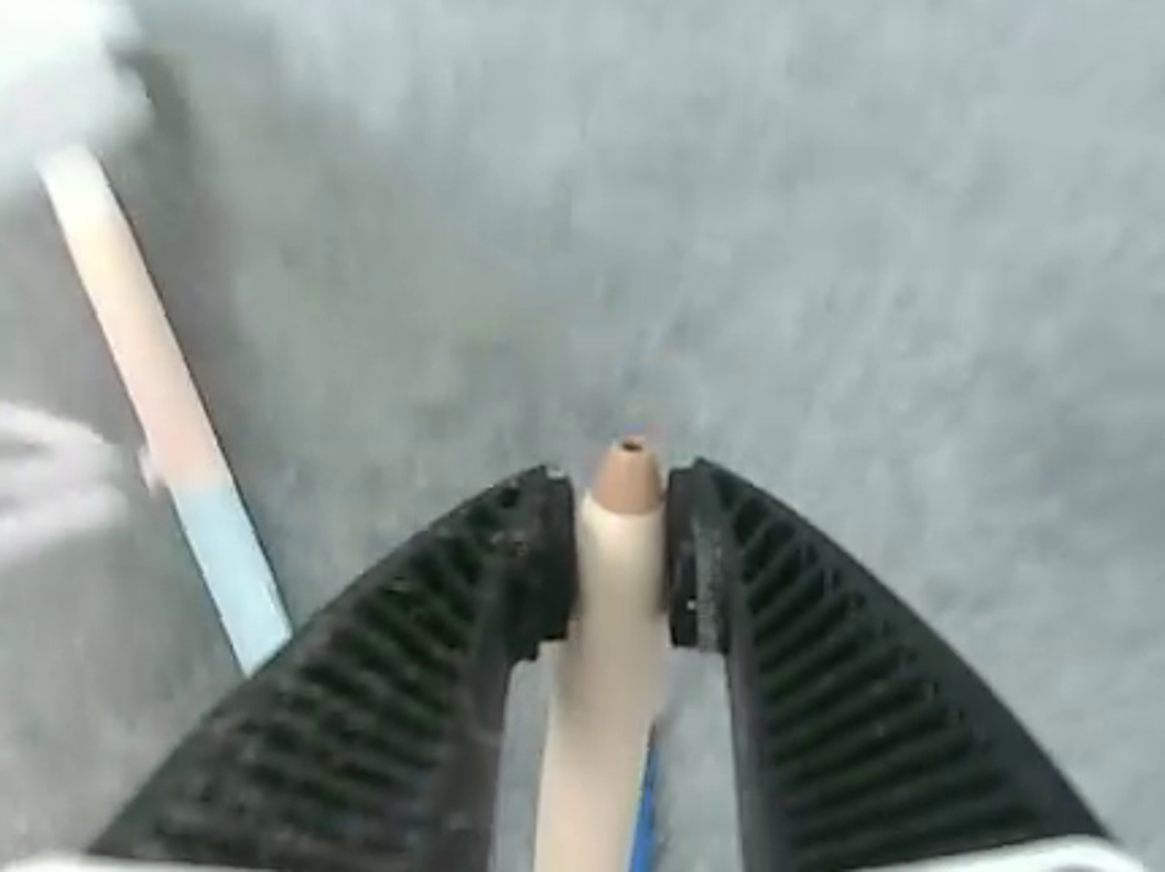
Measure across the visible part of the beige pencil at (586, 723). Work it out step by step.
Physical size ≈ 1.2 cm
Endpoints: (548, 718), (647, 731)
Apparent size = √((647 - 548)² + (731 - 718)²) = 100 px
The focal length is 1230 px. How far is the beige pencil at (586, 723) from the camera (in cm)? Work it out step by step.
Distance from the camera = focal length · physical size / apparent size = 1230 · 1.2 / 100 = 14.8 cm
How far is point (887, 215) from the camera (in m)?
0.266
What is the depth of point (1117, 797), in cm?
26.4
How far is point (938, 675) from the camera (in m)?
0.101
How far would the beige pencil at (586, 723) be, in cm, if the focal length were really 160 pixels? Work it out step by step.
Distance from the camera = focal length · physical size / apparent size = 160 · 1.2 / 100 = 1.9 cm
